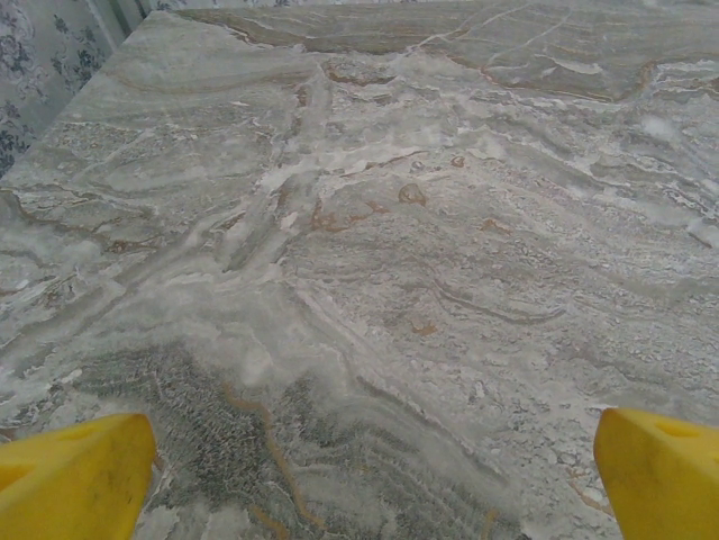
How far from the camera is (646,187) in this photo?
0.684ft

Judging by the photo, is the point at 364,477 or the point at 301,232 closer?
the point at 364,477

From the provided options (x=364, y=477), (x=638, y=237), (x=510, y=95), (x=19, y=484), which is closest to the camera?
(x=19, y=484)

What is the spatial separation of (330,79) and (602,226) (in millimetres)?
191

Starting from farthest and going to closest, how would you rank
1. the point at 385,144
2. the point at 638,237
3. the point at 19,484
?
the point at 385,144 > the point at 638,237 > the point at 19,484

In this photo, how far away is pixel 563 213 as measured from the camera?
202mm

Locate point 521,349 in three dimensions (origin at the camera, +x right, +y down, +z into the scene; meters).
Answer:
(0.058, 0.029, 0.163)

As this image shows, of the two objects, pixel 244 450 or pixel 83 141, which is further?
pixel 83 141

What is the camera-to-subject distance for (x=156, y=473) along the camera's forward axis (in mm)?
146

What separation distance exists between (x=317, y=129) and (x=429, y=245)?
0.108m

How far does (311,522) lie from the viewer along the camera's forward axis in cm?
13.4

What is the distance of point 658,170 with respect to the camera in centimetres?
21.5

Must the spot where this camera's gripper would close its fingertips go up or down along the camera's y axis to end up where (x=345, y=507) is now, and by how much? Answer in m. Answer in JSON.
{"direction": "down", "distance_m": 0.038}

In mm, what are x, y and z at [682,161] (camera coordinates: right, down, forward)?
(158, -54, 217)

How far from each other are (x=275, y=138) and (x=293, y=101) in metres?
0.038

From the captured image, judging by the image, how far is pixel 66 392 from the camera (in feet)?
0.546

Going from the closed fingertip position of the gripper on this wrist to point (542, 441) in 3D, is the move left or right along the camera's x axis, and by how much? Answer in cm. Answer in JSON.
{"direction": "right", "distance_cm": 5.7}

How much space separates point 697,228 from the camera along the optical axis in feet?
0.628

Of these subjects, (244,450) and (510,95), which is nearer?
(244,450)

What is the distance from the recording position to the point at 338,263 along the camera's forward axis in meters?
0.194

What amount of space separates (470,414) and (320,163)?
5.90 inches

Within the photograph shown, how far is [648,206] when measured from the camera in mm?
201

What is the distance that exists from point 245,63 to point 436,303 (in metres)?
0.237

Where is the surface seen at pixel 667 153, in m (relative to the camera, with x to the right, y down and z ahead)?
(0.154, -0.060, 0.222)

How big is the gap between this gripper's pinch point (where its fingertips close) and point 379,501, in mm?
57

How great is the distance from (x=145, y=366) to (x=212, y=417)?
0.124ft

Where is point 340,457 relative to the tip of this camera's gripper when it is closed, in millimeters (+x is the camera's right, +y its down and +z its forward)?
(-9, 26, 52)
